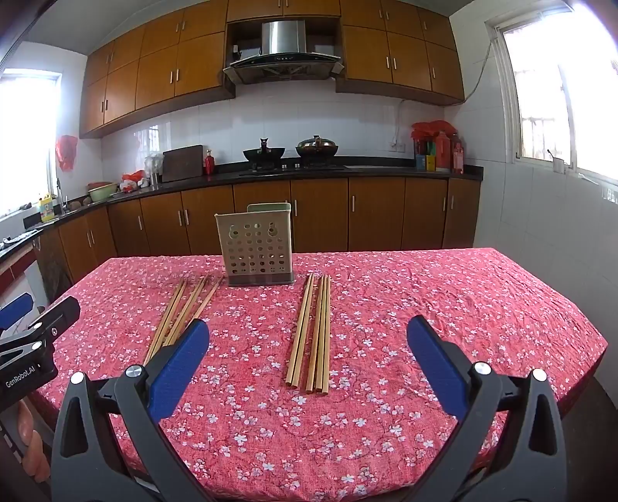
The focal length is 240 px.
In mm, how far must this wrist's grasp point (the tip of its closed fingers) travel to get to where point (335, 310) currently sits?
254

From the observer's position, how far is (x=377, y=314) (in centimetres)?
35.8

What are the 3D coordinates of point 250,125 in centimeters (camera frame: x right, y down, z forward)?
(-51.3, -111.1, 185.8)

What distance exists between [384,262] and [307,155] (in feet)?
4.53

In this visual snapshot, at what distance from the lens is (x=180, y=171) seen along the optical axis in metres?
1.87

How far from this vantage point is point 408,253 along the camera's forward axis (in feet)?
1.93

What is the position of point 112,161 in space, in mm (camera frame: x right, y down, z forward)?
(-2142, -982, 1806)

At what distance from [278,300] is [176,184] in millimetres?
1676

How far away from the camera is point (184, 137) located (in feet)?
6.01

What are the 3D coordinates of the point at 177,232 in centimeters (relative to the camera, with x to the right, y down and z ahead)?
(-96.4, -13.5, 156.6)

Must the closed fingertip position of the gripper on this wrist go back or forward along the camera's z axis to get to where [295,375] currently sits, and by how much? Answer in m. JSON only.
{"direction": "forward", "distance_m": 0.122}

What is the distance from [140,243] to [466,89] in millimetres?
3113

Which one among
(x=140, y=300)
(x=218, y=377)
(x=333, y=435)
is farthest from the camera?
(x=140, y=300)

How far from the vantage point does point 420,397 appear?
20.6 cm

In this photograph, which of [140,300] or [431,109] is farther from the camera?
[431,109]

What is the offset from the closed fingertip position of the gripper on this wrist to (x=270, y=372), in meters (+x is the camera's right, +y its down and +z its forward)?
(-0.046, 0.109, 0.128)

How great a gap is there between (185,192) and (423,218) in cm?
175.7

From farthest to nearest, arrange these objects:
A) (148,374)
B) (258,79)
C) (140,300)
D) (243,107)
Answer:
(243,107)
(258,79)
(140,300)
(148,374)

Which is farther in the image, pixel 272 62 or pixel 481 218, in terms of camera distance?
pixel 481 218

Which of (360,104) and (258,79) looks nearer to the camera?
(258,79)

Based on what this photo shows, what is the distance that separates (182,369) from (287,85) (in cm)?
226.1

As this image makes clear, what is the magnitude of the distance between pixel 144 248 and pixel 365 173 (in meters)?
1.78

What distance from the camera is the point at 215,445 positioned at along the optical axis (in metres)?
0.16

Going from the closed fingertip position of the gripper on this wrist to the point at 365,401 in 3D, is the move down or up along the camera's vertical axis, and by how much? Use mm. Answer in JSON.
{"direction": "down", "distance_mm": 125}

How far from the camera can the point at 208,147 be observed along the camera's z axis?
189.3 centimetres

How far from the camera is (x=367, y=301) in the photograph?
39.8cm

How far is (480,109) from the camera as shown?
1350 mm
